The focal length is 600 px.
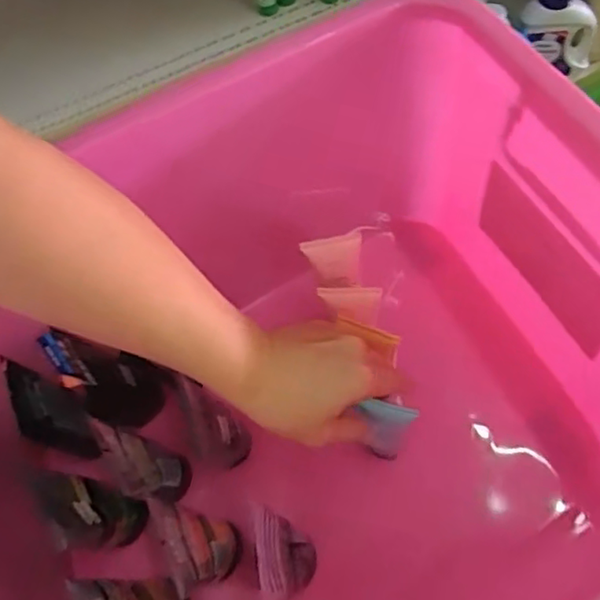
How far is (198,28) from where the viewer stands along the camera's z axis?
1024 mm

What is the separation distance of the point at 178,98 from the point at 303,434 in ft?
0.81

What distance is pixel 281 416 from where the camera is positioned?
41.3 centimetres

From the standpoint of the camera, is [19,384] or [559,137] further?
[19,384]

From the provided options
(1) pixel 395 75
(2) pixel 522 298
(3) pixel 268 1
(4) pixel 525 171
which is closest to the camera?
(4) pixel 525 171

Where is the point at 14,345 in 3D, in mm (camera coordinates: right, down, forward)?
(-234, 32, 547)

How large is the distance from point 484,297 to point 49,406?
417 mm

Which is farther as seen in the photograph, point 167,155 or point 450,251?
point 450,251

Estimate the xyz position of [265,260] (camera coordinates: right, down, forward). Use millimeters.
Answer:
(-33, -43, 625)

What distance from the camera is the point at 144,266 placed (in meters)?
0.35

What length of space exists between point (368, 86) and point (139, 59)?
0.62 meters

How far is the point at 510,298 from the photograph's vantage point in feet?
2.00

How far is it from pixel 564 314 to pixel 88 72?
0.87 metres

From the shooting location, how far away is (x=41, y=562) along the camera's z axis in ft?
1.88

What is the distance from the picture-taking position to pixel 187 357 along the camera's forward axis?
0.38 meters

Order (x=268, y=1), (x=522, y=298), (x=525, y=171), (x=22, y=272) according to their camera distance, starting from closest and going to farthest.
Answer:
(x=22, y=272), (x=525, y=171), (x=522, y=298), (x=268, y=1)

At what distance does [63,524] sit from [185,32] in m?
0.82

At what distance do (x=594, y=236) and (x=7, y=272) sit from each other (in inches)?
14.39

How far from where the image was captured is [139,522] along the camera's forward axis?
0.61 metres

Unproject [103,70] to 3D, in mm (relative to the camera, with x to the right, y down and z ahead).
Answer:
(-336, -397, 1025)

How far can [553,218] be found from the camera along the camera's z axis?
1.478ft

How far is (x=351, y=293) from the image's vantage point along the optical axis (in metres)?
0.50

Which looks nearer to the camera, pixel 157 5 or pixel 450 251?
pixel 450 251
